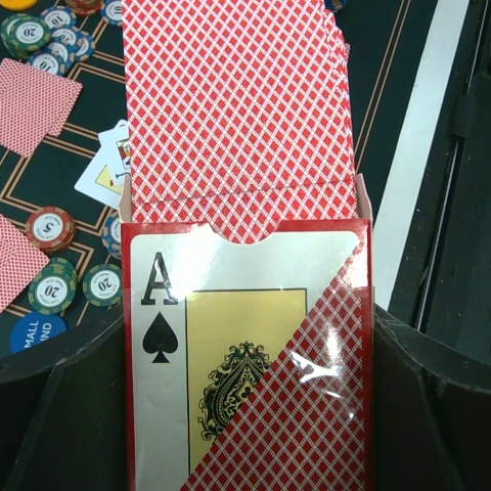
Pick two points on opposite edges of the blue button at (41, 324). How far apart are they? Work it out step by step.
Real size ≈ 4.6 cm
Edge pixels: (10, 339), (59, 316)
Apparent size = √((59 − 10)² + (339 − 316)²) = 54 px
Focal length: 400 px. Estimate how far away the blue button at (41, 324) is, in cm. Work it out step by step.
Distance = focal length × real size / apparent size = 400 × 4.6 / 54 = 34.1 cm
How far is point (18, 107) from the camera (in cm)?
40.6
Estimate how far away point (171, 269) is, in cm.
10.2
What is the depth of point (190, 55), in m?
0.12
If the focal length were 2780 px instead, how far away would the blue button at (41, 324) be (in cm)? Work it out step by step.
Distance = focal length × real size / apparent size = 2780 × 4.6 / 54 = 236.8 cm
